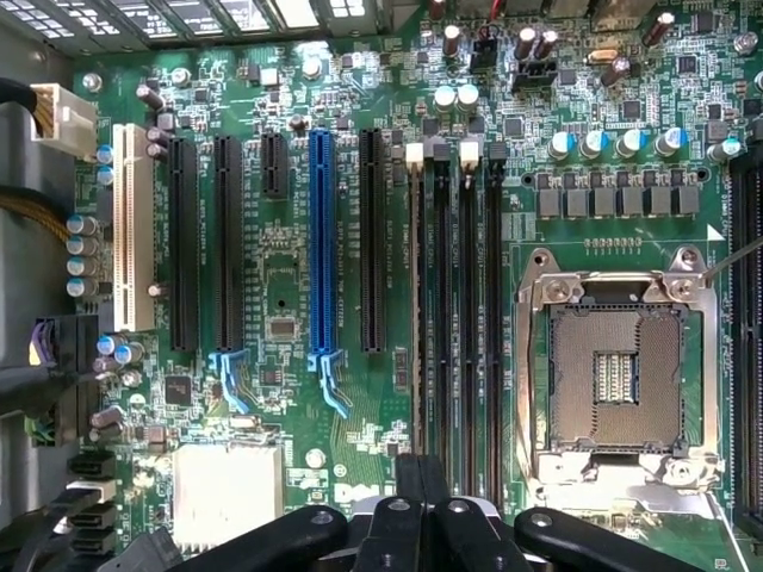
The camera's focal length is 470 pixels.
Query: Left or right: which direction should I push the processor socket to widen its gap from the photo's centre line?
Result: right
Query: With a dark bar growing down from the image's top, would the white latches stay uncovered longer than the processor socket?
Result: no
Query: Rotate the picture so its left edge becomes the top. Is the processor socket now above or below the white latches?
Result: below
